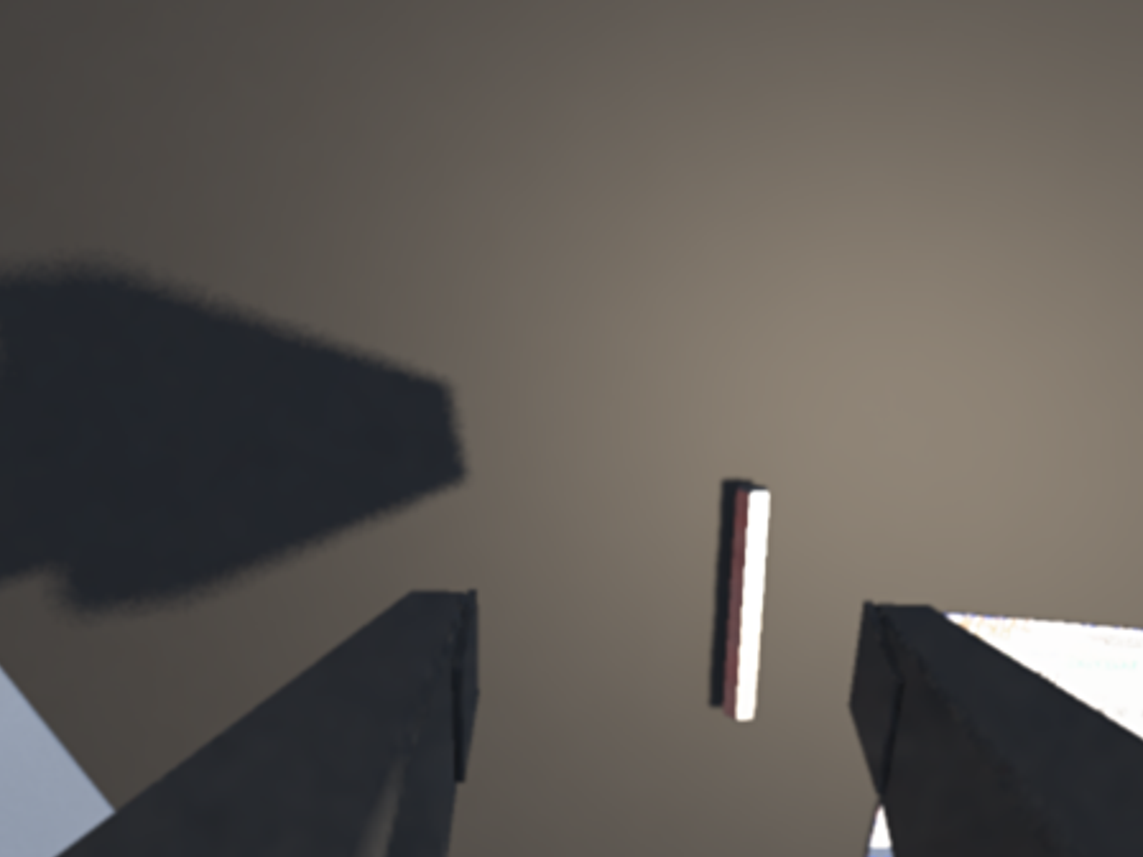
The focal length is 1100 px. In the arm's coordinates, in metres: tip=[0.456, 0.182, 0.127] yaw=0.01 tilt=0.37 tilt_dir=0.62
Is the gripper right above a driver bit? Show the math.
Driver bit: pixel (746, 600)
Going straight down, the gripper lands at: (545, 513)
Offset right in the picture ≈ 0.035 m
Offset up in the picture ≈ -0.016 m
Picture right, in the arm's axes = (cos(yaw), sin(yaw)) = (cos(0.01), sin(0.01)) = (1.000, 0.010)
Picture up, in the arm's axes = (-sin(yaw), cos(yaw)) = (-0.010, 1.000)
Move = offset right × picture right + offset up × picture up = 0.035 × (1.000, 0.010) + (-0.016) × (-0.010, 1.000) = (0.035, -0.016) m
Target = tip + move = (0.456, 0.182) + (0.035, -0.016) = (0.491, 0.166) m
Distance to move = √(0.035² + (-0.016)²) = 0.038 m
Lined up (within 0.02 m)? 0.038 ≥ 0.02, so no
